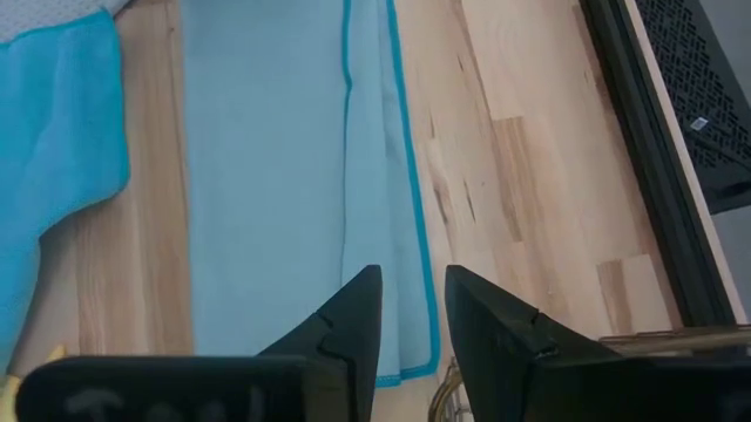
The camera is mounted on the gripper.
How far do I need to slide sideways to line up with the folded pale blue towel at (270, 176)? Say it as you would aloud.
Nine centimetres to the left

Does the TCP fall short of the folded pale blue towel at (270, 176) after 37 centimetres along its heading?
No

